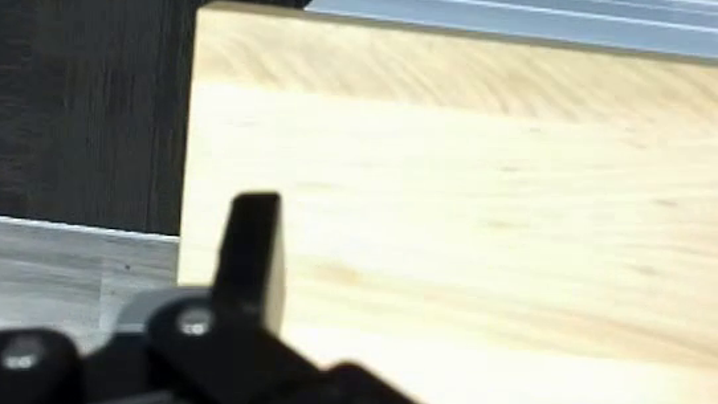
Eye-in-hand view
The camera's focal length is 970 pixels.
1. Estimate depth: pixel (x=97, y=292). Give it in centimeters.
The depth is 131.1 cm.
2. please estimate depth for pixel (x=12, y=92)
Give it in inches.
Close to 48.7 in.
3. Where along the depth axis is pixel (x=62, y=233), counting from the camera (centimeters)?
I'd say 128.9 cm.
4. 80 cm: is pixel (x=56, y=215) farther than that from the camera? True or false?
true
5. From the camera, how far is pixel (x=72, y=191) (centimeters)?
I'd estimate 127.2 cm.
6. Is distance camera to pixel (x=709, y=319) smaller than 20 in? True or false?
true
